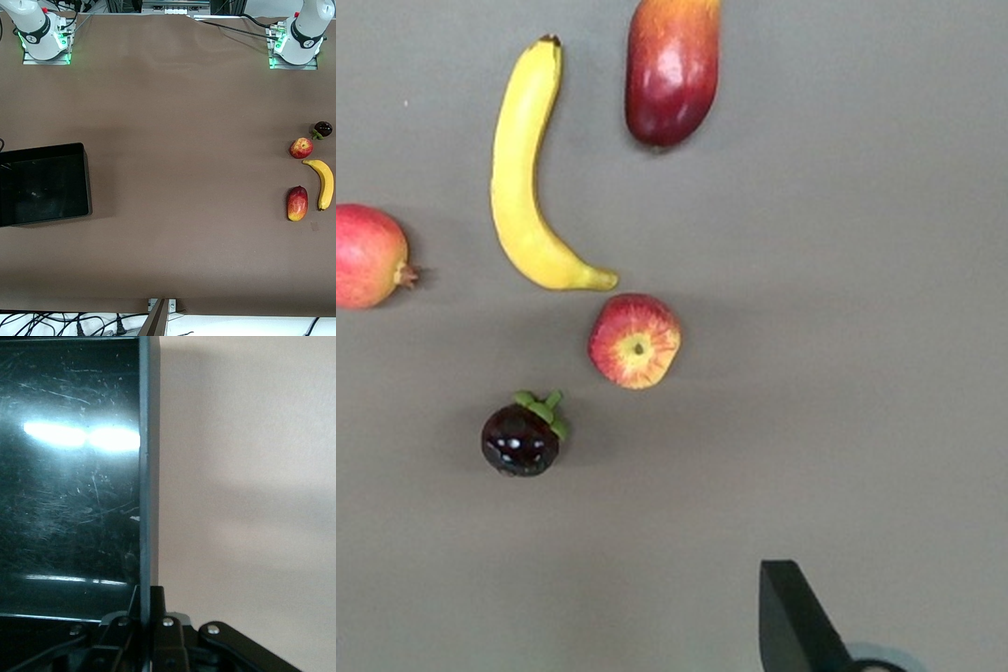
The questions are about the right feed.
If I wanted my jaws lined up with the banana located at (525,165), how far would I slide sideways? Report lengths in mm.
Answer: Left 41 millimeters.
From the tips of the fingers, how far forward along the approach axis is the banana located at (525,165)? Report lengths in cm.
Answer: 37.0 centimeters.
